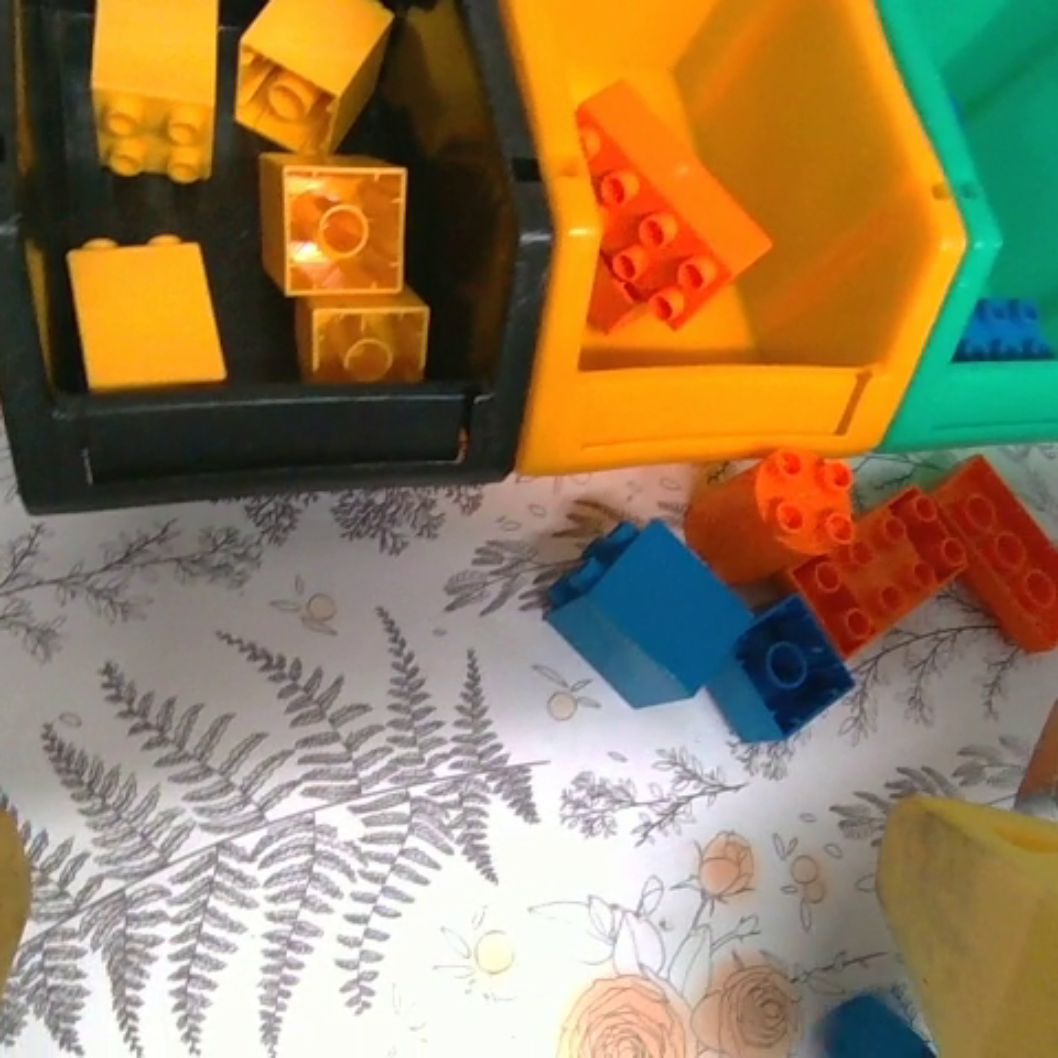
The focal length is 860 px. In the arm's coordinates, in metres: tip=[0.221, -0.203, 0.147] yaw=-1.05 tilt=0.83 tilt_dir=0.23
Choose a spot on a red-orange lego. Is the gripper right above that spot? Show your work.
Red-orange lego: at (1023, 578)
Going straight down, the gripper lands at: (291, 836)
Error right in the image ≈ 0.241 m
Error up in the image ≈ 0.080 m
Image right, in the arm's axes = (cos(yaw), sin(yaw)) = (cos(-1.05), sin(-1.05)) = (0.498, -0.867)
Image up, in the arm's axes = (-sin(yaw), cos(yaw)) = (0.867, 0.498)
Move = error right * image right + error up * image up = 0.241 * (0.498, -0.867) + 0.080 * (0.867, 0.498) = (0.189, -0.169) m
New position = tip + move = (0.221, -0.203) + (0.189, -0.169) = (0.410, -0.372) m
Length of the move = sqrt(0.189^2 + (-0.169)^2) = 0.254 m
Lined up (within 0.02 m)? 0.254 >= 0.02, so no
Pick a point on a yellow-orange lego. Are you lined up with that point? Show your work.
Yellow-orange lego: at (146, 318)
Going straight down, the gripper lands at: (291, 836)
Error right in the image ≈ -0.046 m
Error up in the image ≈ 0.119 m
Image right, in the arm's axes = (cos(yaw), sin(yaw)) = (cos(-1.05), sin(-1.05)) = (0.498, -0.867)
Image up, in the arm's axes = (-sin(yaw), cos(yaw)) = (0.867, 0.498)
Move = error right * image right + error up * image up = -0.046 * (0.498, -0.867) + 0.119 * (0.867, 0.498) = (0.080, 0.099) m
New position = tip + move = (0.221, -0.203) + (0.080, 0.099) = (0.301, -0.104) m
Length of the move = sqrt(0.080^2 + 0.099^2) = 0.127 m
Lined up (within 0.02 m)? 0.127 >= 0.02, so no
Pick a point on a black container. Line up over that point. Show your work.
Black container: at (263, 430)
Going straight down, the gripper lands at: (291, 836)
Error right in the image ≈ -0.016 m
Error up in the image ≈ 0.091 m
Image right, in the arm's axes = (cos(yaw), sin(yaw)) = (cos(-1.05), sin(-1.05)) = (0.498, -0.867)
Image up, in the arm's axes = (-sin(yaw), cos(yaw)) = (0.867, 0.498)
Move = error right * image right + error up * image up = -0.016 * (0.498, -0.867) + 0.091 * (0.867, 0.498) = (0.071, 0.059) m
New position = tip + move = (0.221, -0.203) + (0.071, 0.059) = (0.292, -0.144) m
Length of the move = sqrt(0.071^2 + 0.059^2) = 0.092 m
Lined up before the move (within 0.02 m)? 0.092 >= 0.02, so no
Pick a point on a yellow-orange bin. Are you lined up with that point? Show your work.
Yellow-orange bin: at (783, 89)
Going straight down, the gripper lands at: (291, 836)
Error right in the image ≈ 0.139 m
Error up in the image ≈ 0.224 m
Image right, in the arm's axes = (cos(yaw), sin(yaw)) = (cos(-1.05), sin(-1.05)) = (0.498, -0.867)
Image up, in the arm's axes = (-sin(yaw), cos(yaw)) = (0.867, 0.498)
Move = error right * image right + error up * image up = 0.139 * (0.498, -0.867) + 0.224 * (0.867, 0.498) = (0.263, -0.009) m
New position = tip + move = (0.221, -0.203) + (0.263, -0.009) = (0.484, -0.212) m
Length of the move = sqrt(0.263^2 + (-0.009)^2) = 0.263 m
Lined up (within 0.02 m)? 0.263 >= 0.02, so no
